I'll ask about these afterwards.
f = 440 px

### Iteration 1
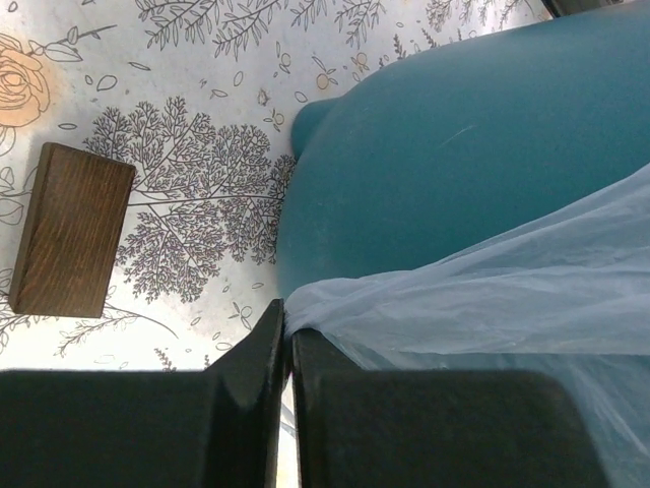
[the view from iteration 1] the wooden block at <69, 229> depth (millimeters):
152

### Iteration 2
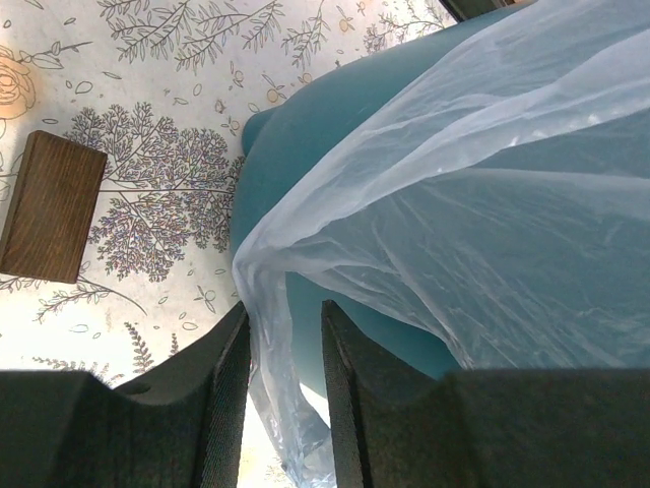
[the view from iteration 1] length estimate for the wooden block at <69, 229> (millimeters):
59
